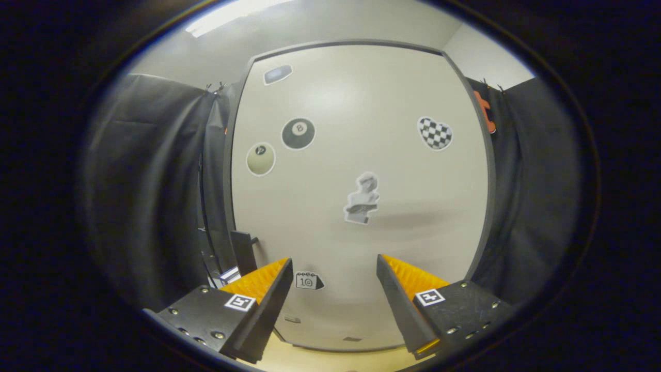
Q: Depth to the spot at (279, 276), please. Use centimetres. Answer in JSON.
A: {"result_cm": 10.5}
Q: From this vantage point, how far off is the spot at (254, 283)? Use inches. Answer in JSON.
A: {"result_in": 3.5}
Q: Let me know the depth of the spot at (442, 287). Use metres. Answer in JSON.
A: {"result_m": 0.069}
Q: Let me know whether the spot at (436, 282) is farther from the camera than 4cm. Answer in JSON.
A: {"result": true}
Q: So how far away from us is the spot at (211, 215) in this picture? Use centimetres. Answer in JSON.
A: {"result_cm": 62.1}
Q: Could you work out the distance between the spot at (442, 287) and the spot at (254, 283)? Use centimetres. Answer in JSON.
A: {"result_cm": 11.9}
